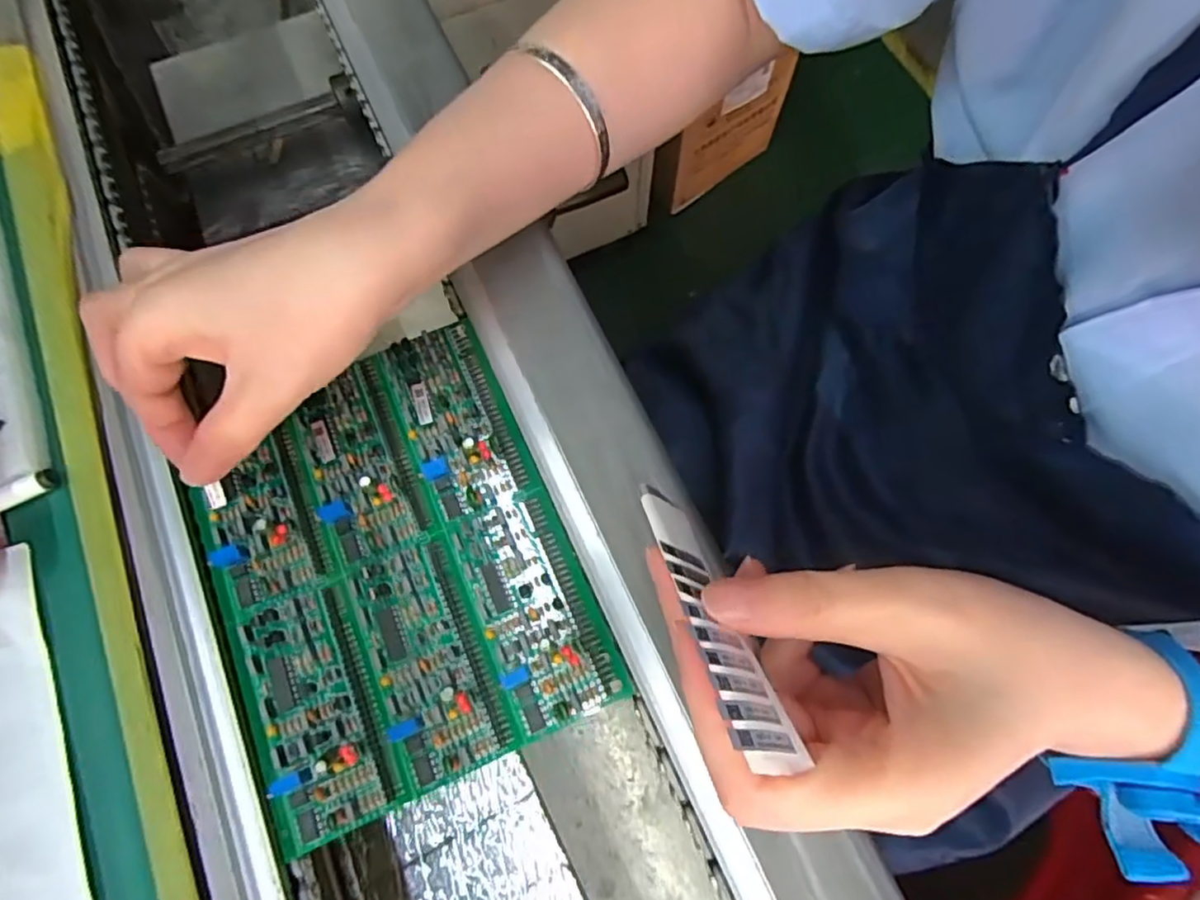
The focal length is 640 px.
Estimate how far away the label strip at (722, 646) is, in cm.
17.2
